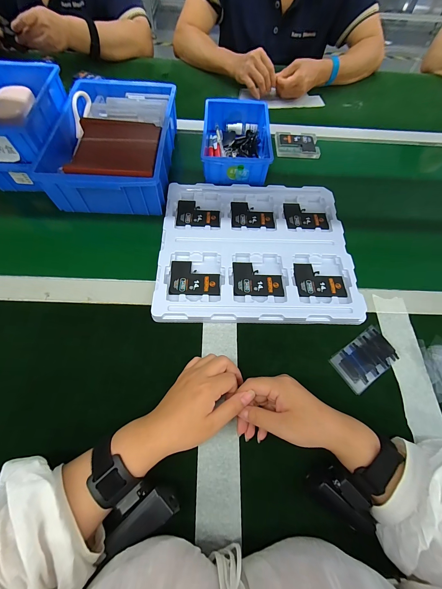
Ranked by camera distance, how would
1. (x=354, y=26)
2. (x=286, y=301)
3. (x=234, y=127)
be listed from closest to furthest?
(x=286, y=301) < (x=234, y=127) < (x=354, y=26)

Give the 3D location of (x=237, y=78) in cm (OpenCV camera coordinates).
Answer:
(4.3, -57.2, 64.7)

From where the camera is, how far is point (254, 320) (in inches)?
14.25

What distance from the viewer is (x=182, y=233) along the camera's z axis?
1.411 feet

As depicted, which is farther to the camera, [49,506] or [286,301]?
[286,301]

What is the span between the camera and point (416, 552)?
0.22 meters

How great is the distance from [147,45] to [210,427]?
103.9cm

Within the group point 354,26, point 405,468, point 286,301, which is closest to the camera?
point 405,468

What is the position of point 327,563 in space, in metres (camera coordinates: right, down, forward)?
(0.093, 0.235, 0.213)

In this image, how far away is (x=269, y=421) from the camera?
273 mm

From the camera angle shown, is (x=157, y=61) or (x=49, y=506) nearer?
(x=49, y=506)

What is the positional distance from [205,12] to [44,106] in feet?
2.10

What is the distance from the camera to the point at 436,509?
21.8cm

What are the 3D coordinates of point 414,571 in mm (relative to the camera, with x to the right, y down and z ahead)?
(182, 260, 229)

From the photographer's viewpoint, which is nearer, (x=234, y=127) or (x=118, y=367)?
(x=118, y=367)

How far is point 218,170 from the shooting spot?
483 millimetres

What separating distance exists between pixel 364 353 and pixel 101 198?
504 millimetres

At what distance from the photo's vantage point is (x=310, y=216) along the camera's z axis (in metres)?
0.46

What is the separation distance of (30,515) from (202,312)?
0.853 feet

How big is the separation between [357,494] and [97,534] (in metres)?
0.28

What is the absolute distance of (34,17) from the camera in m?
0.57

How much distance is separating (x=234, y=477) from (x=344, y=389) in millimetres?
186

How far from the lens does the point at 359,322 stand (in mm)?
372
